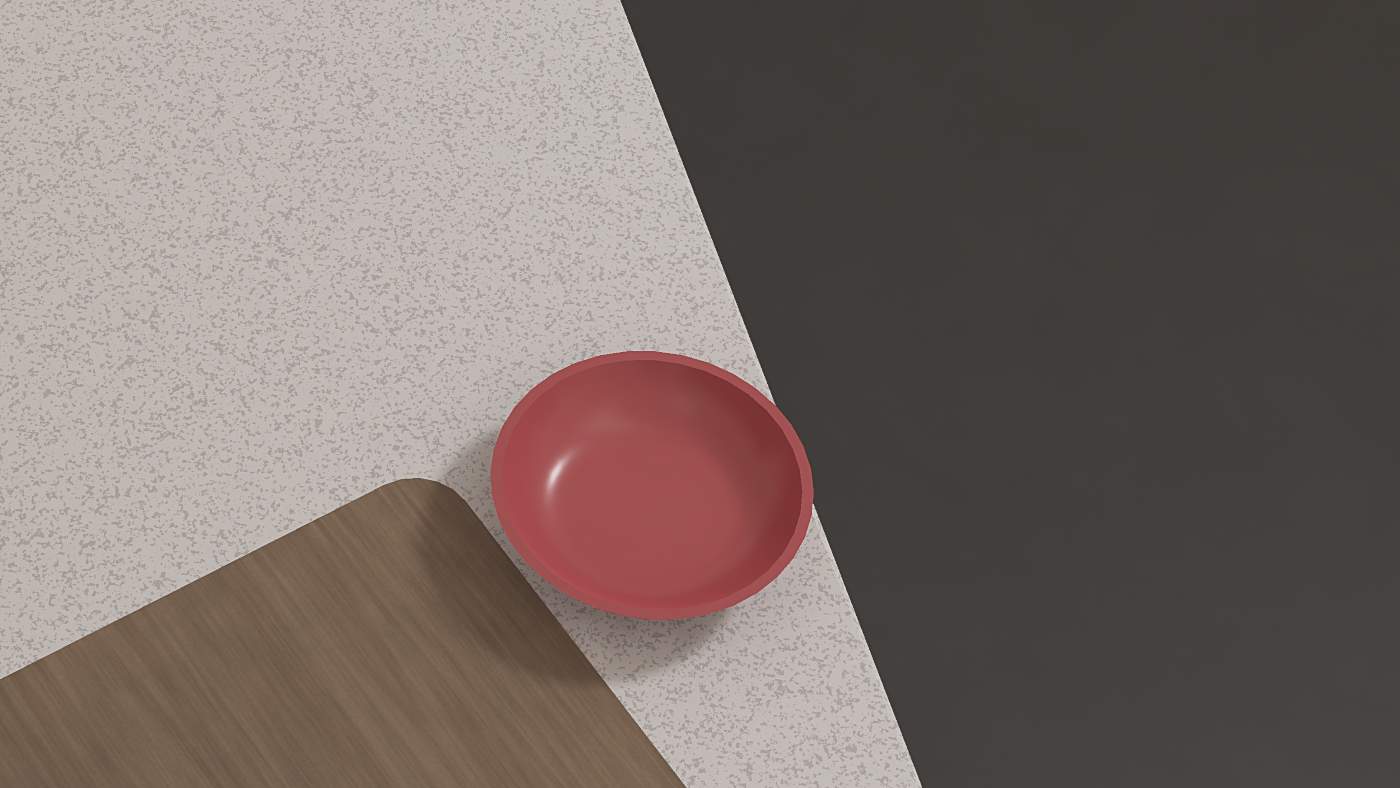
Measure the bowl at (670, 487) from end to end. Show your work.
True size ≈ 8.4 cm
Endpoints: (491, 464), (811, 506)
Size in pixels = √((811 - 491)² + (506 - 464)²) = 323 px
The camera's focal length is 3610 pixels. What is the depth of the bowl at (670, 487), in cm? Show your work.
Distance = focal length · true size / size in pixels = 3610 · 8.4 / 323 = 93.9 cm
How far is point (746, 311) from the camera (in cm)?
182.7
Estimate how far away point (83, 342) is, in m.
0.97
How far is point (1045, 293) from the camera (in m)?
1.85
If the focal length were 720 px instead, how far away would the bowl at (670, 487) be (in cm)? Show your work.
Distance = focal length · true size / size in pixels = 720 · 8.4 / 323 = 18.7 cm
